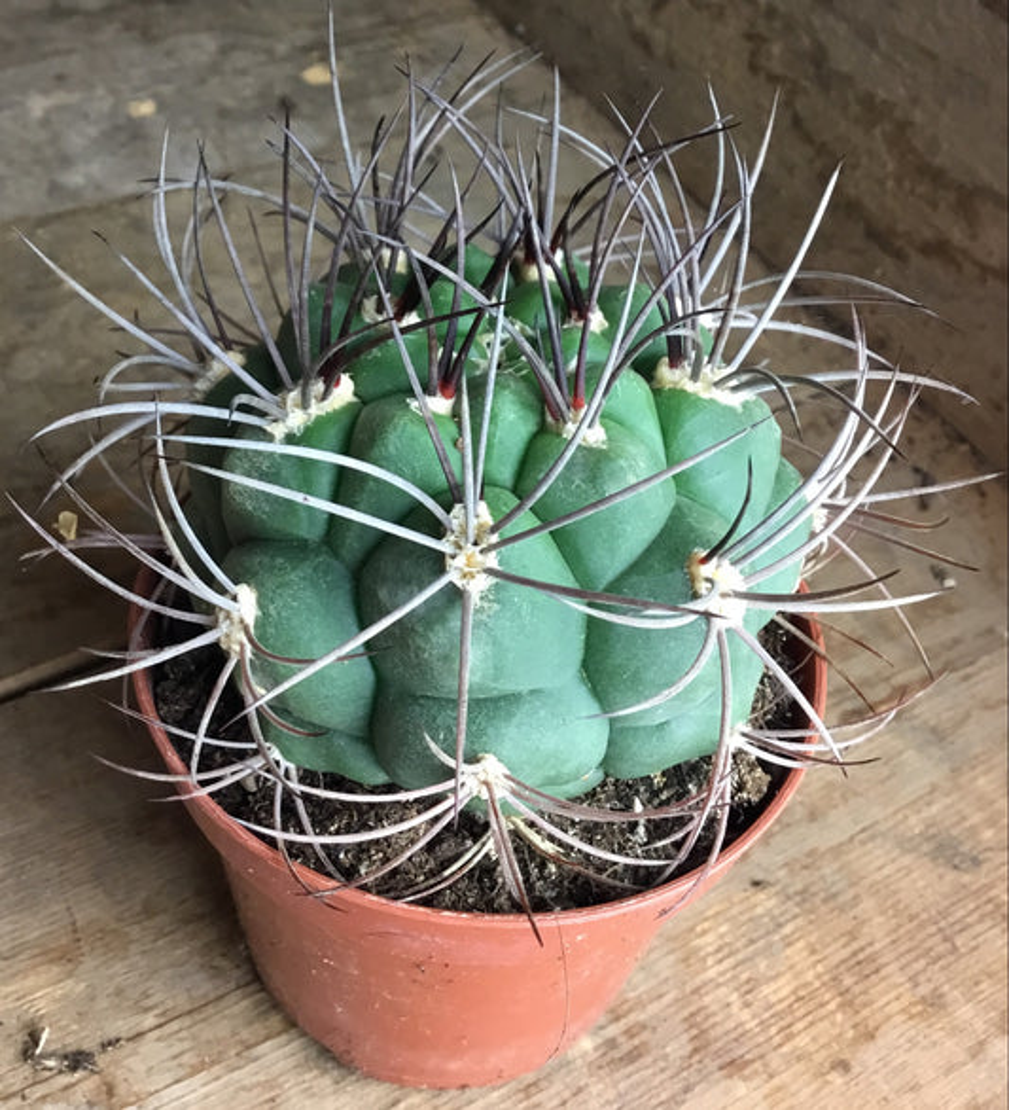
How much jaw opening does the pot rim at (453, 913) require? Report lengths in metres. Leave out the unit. 0.092
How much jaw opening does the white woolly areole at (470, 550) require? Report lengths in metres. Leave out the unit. 0.006
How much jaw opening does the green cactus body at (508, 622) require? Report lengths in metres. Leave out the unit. 0.084
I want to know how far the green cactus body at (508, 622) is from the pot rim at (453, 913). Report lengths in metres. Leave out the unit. 0.054
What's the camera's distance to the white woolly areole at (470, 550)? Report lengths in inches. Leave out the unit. 10.2
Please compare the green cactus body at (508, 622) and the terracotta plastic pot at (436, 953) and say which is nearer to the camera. green cactus body
